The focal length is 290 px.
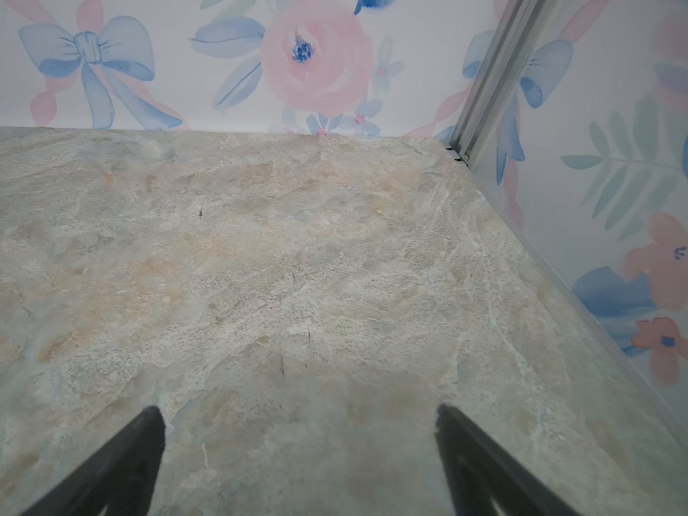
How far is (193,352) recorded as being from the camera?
0.176m

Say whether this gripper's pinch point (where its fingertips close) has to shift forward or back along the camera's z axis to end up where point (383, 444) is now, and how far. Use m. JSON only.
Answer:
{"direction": "forward", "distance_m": 0.073}

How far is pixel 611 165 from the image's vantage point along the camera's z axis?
12.21 inches

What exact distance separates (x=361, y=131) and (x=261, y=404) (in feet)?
1.266

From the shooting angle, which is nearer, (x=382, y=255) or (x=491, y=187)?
(x=382, y=255)

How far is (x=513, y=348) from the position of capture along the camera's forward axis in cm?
22.5

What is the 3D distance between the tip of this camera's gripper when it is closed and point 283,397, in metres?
0.085

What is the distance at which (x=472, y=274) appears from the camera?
0.267 meters

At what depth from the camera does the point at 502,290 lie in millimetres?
261

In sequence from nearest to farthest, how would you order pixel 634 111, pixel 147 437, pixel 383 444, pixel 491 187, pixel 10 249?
pixel 147 437, pixel 383 444, pixel 10 249, pixel 634 111, pixel 491 187

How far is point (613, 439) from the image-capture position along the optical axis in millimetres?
197

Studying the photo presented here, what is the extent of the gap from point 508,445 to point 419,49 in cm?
40.6

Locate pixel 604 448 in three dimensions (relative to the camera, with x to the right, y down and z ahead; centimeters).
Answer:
(14.8, 10.3, 19.2)

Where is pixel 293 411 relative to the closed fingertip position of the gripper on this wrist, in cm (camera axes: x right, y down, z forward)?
(-1.6, 3.4, 7.4)

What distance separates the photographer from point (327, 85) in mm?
389

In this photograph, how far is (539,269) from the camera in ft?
0.936

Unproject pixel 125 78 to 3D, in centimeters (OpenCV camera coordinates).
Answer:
(-27.4, -21.2, 32.5)

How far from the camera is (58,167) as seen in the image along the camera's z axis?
10.49 inches

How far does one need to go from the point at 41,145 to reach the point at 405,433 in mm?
454

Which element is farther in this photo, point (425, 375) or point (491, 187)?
point (491, 187)

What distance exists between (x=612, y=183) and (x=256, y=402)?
0.361m

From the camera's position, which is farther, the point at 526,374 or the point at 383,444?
the point at 526,374

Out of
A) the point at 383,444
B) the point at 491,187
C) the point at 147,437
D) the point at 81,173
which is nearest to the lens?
the point at 147,437

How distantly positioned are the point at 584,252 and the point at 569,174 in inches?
3.11

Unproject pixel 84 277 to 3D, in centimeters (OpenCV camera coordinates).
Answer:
(-19.7, 1.4, 19.3)

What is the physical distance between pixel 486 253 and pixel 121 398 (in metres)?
0.302

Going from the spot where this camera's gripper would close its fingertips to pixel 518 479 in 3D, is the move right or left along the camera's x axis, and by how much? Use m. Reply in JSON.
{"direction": "right", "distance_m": 0.056}
